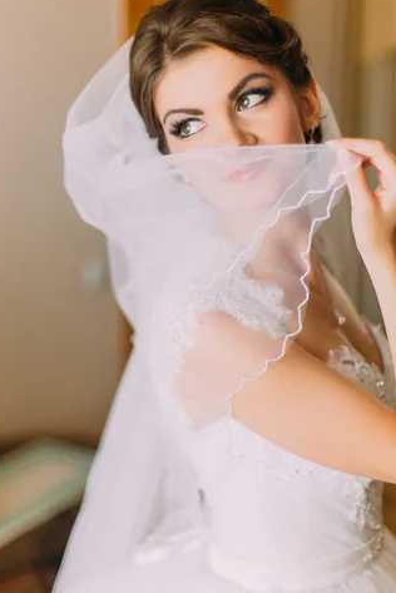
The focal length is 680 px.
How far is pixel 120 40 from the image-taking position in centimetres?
186

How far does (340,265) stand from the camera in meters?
1.35

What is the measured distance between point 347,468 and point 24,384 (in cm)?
136

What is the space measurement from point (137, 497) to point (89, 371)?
41.6 inches

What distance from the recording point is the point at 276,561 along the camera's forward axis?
88 cm

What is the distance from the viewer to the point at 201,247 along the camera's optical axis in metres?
0.88

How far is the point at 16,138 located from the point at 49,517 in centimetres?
96

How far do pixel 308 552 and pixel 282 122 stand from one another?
22.3 inches

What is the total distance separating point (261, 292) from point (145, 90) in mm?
342

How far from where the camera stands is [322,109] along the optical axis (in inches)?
45.1

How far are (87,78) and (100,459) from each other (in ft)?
3.88

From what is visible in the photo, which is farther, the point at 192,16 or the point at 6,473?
the point at 6,473

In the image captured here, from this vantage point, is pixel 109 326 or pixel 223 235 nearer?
pixel 223 235

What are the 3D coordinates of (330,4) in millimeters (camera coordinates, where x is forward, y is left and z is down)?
(2312, -449, -991)

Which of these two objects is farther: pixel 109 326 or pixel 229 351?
pixel 109 326

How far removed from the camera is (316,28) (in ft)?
7.58

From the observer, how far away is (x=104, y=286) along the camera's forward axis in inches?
79.5

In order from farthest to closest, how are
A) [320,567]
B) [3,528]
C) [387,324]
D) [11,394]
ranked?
[11,394], [3,528], [320,567], [387,324]

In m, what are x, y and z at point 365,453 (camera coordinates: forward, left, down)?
(0.73, -0.18, 0.17)

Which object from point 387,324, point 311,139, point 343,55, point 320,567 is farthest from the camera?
point 343,55

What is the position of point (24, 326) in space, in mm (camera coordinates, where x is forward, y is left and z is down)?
(1920, 487, 85)

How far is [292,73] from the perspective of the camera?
961 millimetres

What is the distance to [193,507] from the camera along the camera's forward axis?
1040mm
